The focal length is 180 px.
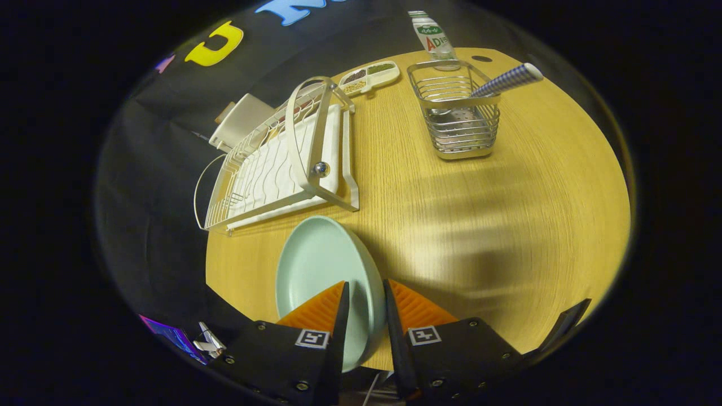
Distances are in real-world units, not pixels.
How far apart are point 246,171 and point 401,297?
508mm

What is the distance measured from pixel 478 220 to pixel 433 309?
112 mm

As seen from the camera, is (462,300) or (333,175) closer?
(462,300)

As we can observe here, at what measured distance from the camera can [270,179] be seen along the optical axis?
0.345 meters

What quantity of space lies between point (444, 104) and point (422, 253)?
15.4cm

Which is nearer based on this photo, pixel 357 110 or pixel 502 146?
pixel 502 146

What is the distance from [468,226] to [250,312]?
418 mm

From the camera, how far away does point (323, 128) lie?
0.665 feet

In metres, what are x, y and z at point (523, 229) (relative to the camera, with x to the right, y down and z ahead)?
(0.150, 0.021, 0.129)

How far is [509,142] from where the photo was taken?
0.525 ft

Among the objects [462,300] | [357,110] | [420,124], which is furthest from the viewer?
[357,110]

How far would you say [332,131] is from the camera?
11.28 inches

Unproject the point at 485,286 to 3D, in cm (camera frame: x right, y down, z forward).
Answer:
(10.9, 8.0, 12.9)

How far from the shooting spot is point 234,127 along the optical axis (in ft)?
1.172

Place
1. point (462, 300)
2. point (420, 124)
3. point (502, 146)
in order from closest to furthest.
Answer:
point (462, 300), point (502, 146), point (420, 124)

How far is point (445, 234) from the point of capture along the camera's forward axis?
0.552ft

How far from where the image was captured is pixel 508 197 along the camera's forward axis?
14.7 centimetres

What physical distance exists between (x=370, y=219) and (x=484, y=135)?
0.170 m

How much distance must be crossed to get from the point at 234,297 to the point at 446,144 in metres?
0.533

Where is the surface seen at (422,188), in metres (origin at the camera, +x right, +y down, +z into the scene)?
(0.062, -0.028, 0.198)

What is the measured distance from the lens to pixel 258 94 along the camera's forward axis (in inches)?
20.76

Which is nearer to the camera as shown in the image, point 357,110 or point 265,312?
point 265,312

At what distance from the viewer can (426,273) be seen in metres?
0.162
